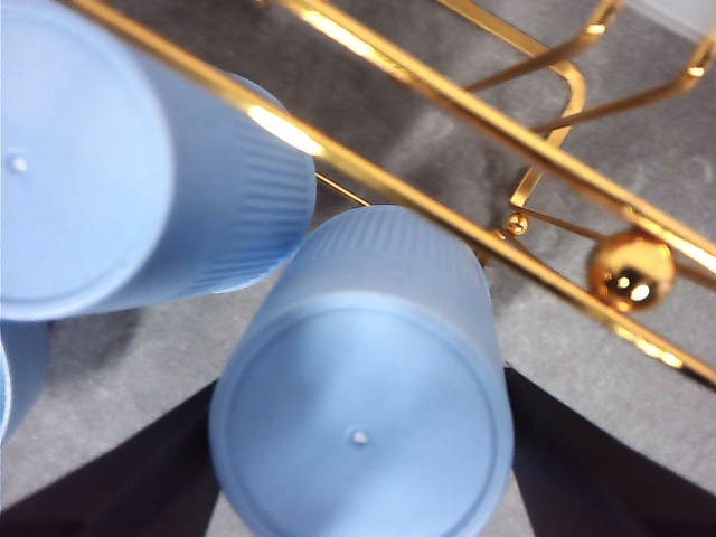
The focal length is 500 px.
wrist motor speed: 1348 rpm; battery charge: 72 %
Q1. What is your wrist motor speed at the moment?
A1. 1348 rpm

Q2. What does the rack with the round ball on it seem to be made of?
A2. Shiny metal wire

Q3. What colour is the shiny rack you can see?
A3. Gold

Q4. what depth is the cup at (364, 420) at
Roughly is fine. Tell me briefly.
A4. Approximately 91 millimetres.

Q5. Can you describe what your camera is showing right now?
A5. I see light blue plastic-looking cups with their bottoms towards me, next to a shiny gold wire rack on a mottled grey surface, with dark gripper fingers on either side of the nearest cup.

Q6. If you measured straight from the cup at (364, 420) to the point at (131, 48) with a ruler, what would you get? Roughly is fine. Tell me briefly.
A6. roughly 75 millimetres

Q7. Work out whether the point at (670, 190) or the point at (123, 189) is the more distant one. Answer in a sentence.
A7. The point at (670, 190) is more distant.

